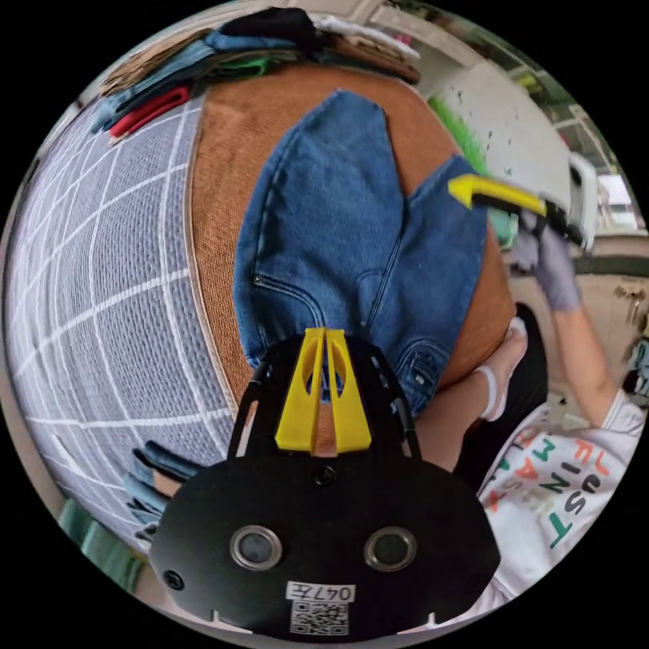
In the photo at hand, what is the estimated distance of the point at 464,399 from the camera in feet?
1.251

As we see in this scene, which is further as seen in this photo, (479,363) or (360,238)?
(479,363)

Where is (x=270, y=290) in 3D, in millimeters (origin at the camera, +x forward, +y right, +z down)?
(288, -87, -64)

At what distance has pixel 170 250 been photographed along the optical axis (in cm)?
26.5

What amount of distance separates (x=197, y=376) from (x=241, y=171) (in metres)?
0.416

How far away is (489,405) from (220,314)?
69.5 centimetres

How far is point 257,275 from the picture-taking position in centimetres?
27.9

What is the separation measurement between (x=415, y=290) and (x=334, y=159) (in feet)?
0.999

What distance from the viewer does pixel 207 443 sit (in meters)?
0.302

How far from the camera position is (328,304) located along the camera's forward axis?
309 mm

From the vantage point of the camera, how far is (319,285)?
1.006ft

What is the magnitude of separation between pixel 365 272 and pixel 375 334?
0.370 feet

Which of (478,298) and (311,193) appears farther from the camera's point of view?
(478,298)

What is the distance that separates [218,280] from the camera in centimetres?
29.6

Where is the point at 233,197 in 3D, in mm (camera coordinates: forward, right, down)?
(288, -179, -256)

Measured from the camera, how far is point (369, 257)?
0.324m

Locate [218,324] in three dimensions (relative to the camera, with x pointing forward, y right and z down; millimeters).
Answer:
(301, -189, -12)

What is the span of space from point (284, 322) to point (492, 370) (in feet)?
1.867

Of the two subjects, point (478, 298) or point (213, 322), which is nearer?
point (213, 322)

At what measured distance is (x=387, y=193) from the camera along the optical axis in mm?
306

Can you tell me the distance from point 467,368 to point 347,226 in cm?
47.7
